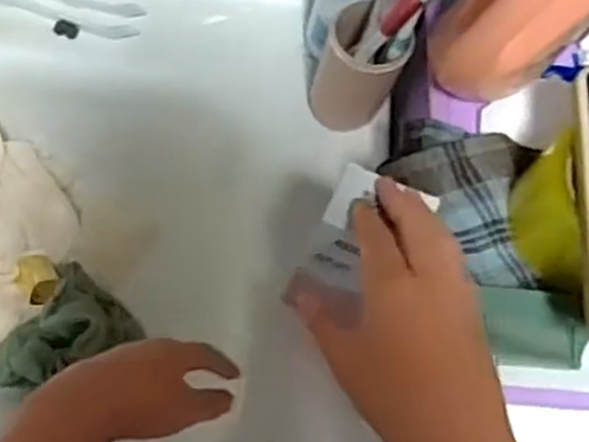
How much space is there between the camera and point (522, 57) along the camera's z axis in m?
0.495

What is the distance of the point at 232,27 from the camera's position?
658 mm

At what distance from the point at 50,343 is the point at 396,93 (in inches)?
14.12

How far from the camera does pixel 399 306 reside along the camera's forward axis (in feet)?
1.218

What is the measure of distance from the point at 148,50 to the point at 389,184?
300mm

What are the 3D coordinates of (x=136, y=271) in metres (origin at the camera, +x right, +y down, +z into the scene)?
(-0.150, 0.048, 0.729)

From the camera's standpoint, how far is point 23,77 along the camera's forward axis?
0.682 m

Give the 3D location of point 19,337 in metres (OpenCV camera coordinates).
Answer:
(-0.239, 0.102, 0.652)

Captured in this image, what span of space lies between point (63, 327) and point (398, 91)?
1.130 feet

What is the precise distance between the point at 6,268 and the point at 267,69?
0.289 metres

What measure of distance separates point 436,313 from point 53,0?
1.502 feet

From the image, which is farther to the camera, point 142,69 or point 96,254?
point 96,254

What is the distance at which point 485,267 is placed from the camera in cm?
51.1

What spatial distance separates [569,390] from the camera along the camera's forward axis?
0.500 meters

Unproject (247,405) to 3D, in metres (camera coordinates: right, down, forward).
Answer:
(-0.037, 0.138, 0.587)

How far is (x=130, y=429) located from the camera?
0.372 meters

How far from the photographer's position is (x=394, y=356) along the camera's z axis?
36.4 centimetres

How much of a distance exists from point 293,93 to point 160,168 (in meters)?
0.134

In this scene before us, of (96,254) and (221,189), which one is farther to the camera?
(96,254)

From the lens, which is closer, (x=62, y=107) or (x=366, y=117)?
(x=366, y=117)

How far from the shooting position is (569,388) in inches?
19.69
